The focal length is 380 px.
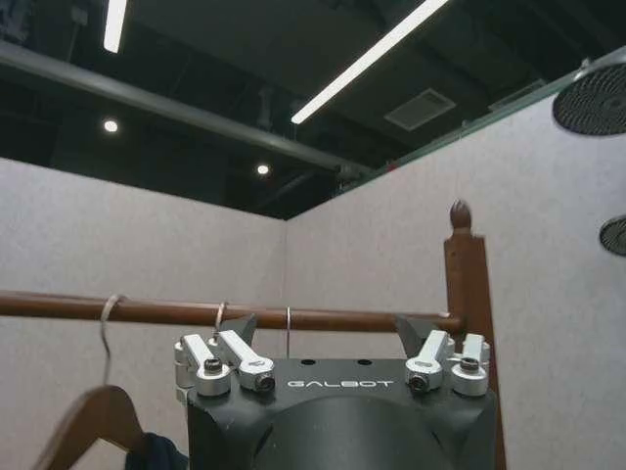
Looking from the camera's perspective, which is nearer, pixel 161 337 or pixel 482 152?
pixel 482 152

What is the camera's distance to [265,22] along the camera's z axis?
3.007 metres

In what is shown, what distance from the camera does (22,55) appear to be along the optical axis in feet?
9.771

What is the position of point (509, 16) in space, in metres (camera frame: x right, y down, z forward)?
(1.633, -1.801, 3.095)

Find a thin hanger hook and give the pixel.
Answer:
(289, 332)

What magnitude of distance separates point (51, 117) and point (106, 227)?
398.9 cm

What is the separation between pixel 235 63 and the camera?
11.378ft

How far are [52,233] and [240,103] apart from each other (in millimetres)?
3251

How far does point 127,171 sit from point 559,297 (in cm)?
544.4

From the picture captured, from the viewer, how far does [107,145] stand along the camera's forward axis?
206.51 inches

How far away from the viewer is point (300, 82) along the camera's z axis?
3698mm

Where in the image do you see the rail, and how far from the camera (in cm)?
(98, 305), 37.4 cm

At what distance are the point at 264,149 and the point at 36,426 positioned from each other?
3.792 m

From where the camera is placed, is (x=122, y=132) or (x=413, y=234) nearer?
(x=413, y=234)

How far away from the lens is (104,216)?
6.875 ft

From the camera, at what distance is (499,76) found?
3.516 metres

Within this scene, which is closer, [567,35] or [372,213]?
[372,213]

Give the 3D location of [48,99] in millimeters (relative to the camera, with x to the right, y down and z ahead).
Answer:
(-3217, -1697, 4675)

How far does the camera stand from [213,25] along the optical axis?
10.061 ft
